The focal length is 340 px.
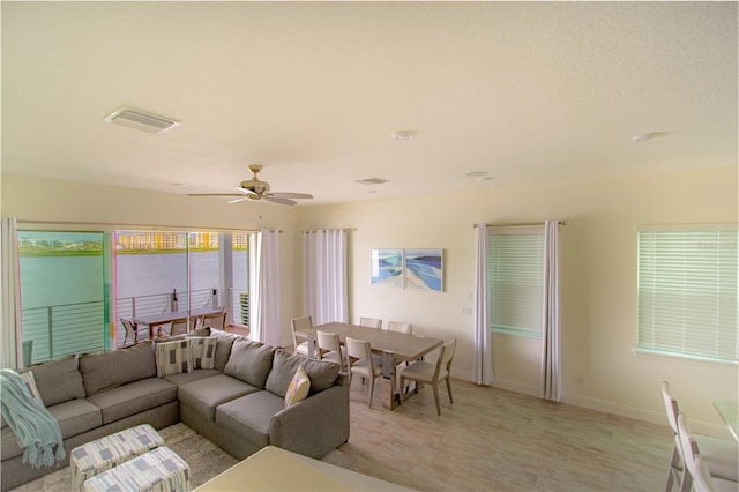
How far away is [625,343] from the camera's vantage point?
3859 millimetres

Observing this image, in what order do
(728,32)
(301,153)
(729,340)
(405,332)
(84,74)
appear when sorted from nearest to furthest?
(728,32) < (84,74) < (301,153) < (729,340) < (405,332)

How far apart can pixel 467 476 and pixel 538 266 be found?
104 inches

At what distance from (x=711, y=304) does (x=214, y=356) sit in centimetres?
553

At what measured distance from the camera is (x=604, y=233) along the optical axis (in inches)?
156

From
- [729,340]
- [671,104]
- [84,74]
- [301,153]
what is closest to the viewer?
[84,74]

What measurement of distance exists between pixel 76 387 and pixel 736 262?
6591 millimetres

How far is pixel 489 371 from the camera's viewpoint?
15.2 feet

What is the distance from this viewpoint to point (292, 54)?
1401mm

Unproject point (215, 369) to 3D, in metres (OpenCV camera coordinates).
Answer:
(-1.91, 1.52, 4.21)

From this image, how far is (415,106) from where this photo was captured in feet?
6.32

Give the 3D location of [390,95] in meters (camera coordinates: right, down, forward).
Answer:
(0.11, -0.79, 1.78)

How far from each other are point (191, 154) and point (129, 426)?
268cm

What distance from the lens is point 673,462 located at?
2498mm

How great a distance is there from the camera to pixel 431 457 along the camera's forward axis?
312cm

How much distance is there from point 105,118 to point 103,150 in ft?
2.98

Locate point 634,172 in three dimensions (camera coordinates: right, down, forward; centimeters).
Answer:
(288, -80, 370)

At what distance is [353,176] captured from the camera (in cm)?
373

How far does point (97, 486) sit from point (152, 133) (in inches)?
92.1

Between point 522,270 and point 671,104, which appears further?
point 522,270

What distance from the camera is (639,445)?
329 centimetres

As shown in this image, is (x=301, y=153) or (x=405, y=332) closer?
(x=301, y=153)

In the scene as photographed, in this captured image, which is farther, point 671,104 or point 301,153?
point 301,153
